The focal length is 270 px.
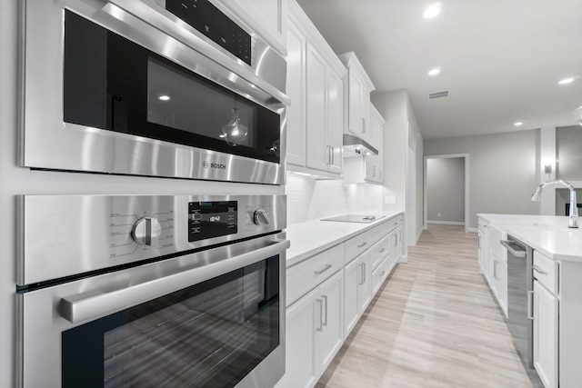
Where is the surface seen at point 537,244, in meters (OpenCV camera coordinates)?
(1.40, 0.29, 1.53)

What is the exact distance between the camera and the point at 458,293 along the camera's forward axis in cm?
306

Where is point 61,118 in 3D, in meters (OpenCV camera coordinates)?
(-0.34, -0.11, 0.41)

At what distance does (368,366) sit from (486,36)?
350cm

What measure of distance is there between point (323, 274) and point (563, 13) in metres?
3.43

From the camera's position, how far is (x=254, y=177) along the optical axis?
0.84 metres

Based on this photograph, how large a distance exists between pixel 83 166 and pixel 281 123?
657 mm

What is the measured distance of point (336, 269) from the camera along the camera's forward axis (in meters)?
1.68

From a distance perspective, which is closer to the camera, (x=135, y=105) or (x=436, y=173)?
(x=135, y=105)

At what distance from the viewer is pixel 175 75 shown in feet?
2.00

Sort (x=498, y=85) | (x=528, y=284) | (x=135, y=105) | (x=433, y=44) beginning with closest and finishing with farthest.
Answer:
(x=135, y=105)
(x=528, y=284)
(x=433, y=44)
(x=498, y=85)

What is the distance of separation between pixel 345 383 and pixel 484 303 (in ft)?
6.61

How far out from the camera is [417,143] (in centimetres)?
682

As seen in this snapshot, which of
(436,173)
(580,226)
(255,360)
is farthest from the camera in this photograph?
(436,173)

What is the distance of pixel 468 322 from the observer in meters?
2.41

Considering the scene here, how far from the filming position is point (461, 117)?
6137 millimetres

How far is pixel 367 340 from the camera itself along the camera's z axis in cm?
210

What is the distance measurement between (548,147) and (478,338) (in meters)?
7.50

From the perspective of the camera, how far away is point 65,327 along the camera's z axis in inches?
16.4

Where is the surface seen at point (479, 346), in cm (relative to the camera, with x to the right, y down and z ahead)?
(142, 115, 203)

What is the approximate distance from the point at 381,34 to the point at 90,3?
10.4 ft

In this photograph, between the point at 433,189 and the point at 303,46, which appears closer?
the point at 303,46

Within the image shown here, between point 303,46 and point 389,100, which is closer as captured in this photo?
point 303,46
